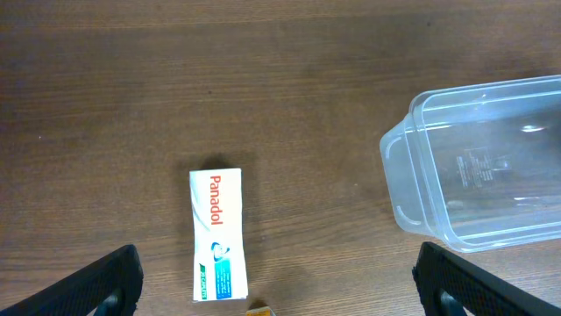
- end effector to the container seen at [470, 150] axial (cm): 23.7
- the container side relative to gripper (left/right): right
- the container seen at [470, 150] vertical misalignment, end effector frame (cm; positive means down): 6.7
